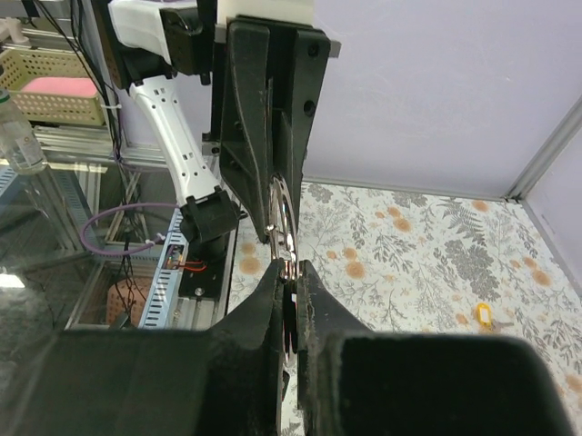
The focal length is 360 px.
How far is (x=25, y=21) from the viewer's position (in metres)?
1.053

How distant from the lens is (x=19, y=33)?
3.553 feet

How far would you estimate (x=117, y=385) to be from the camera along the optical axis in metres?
0.031

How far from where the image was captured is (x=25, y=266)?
61.1 cm

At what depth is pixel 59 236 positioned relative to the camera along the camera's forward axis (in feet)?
2.186

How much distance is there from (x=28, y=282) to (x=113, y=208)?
191mm

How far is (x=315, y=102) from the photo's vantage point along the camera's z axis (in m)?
0.219

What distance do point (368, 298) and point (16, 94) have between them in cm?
90.8

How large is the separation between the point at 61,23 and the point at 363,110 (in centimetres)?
60.0

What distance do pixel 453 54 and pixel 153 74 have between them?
0.563 metres

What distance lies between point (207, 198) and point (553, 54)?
725 millimetres

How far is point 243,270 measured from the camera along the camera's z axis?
0.653m

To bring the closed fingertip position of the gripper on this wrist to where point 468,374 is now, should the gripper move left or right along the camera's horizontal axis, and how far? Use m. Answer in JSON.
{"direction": "right", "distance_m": 0.016}

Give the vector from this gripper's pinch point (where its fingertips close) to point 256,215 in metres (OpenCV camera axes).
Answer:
(-0.022, -0.022, 0.067)

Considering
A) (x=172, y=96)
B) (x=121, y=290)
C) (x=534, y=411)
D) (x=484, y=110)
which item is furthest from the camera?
(x=484, y=110)

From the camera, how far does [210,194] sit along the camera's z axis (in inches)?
21.87

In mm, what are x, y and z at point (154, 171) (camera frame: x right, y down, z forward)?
(-328, -119, 831)

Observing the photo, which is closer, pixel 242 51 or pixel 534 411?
pixel 534 411

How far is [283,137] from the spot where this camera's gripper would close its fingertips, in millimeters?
101

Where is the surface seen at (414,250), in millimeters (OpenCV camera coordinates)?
(251, 59, 745)

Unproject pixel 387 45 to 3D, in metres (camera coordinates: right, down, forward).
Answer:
(0.182, -0.343, 0.687)

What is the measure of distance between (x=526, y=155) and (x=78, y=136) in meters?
1.096

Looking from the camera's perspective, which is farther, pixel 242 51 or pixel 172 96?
pixel 172 96

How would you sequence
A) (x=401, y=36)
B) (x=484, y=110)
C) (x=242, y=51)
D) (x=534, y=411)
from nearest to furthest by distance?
1. (x=534, y=411)
2. (x=242, y=51)
3. (x=401, y=36)
4. (x=484, y=110)

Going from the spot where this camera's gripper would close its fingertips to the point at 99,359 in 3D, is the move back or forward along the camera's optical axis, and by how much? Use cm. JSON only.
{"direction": "back", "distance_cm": 11.6}

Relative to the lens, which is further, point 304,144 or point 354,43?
point 354,43

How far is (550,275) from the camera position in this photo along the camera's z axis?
2.451ft
